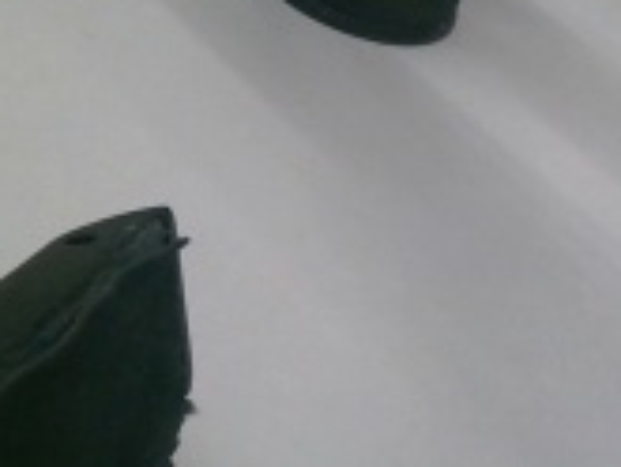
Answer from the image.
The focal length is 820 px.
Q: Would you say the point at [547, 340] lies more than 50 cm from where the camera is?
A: No
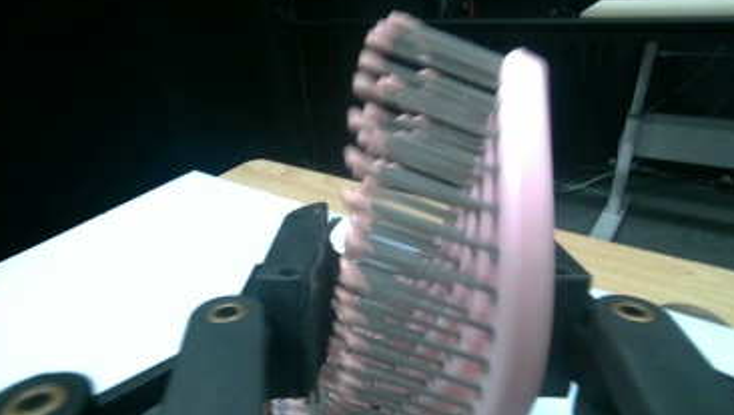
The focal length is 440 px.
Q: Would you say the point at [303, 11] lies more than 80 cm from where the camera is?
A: Yes
